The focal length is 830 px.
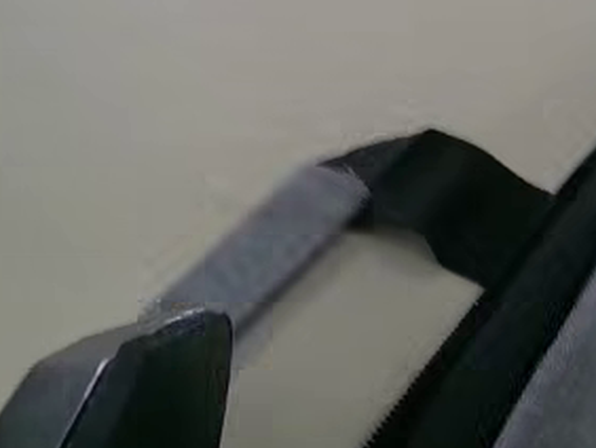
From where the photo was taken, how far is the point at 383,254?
7.10 inches

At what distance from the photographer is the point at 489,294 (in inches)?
6.74

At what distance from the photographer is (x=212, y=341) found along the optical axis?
0.099 m

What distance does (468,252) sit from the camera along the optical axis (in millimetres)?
183

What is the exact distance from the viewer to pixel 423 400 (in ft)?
0.512

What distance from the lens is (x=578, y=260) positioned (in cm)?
15.4

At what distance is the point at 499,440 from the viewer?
4.86 inches

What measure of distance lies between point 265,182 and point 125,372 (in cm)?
11.8

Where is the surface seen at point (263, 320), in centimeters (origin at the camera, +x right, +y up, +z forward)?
(-0.6, -1.9, 16.2)

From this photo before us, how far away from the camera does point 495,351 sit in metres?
0.139

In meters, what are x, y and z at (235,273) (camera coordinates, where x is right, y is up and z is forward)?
(-0.012, -0.010, 0.169)

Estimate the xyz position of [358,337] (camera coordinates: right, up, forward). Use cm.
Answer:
(1.2, -2.3, 16.6)

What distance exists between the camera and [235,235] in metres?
0.177
